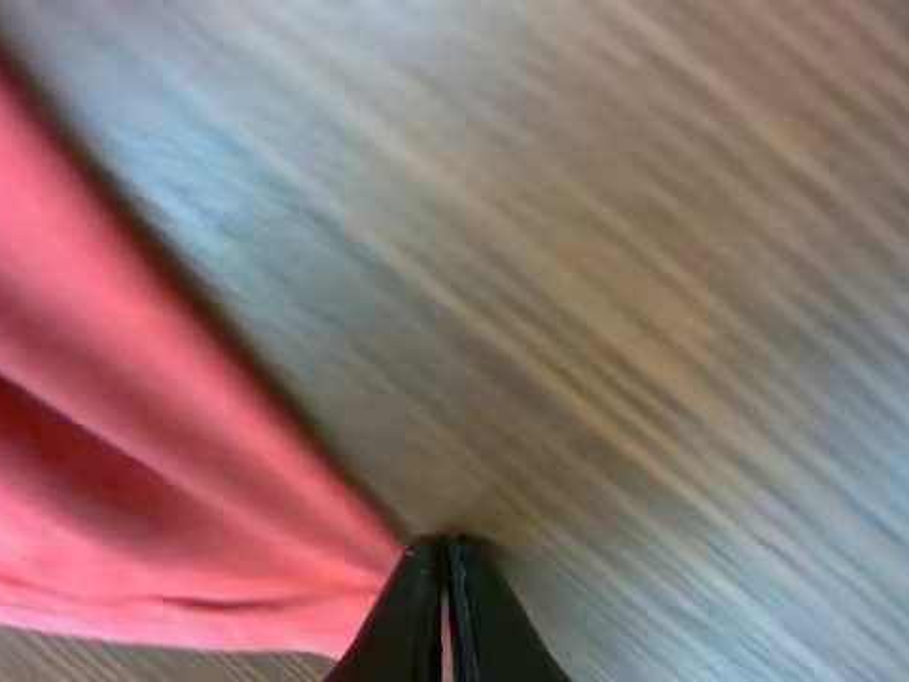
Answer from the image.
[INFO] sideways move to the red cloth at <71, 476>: left: 7.0 centimeters
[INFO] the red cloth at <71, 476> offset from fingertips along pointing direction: 1.8 centimeters
